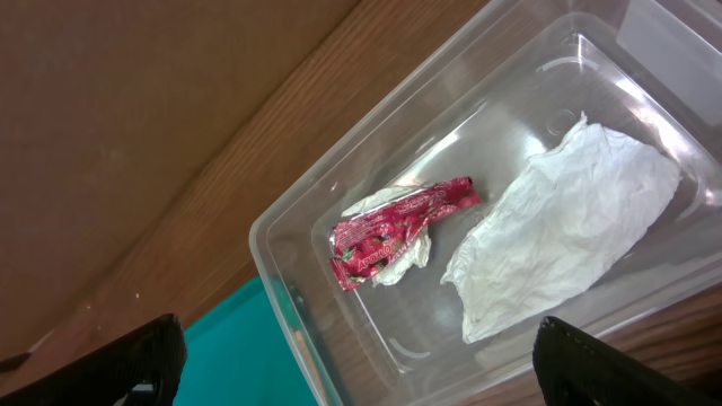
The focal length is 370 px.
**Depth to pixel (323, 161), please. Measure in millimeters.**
279

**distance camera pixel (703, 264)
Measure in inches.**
9.1

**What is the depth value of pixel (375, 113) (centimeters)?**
26.3

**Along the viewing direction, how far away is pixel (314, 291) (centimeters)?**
40.5

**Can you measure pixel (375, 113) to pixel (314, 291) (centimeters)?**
22.4

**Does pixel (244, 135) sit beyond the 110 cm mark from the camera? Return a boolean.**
False

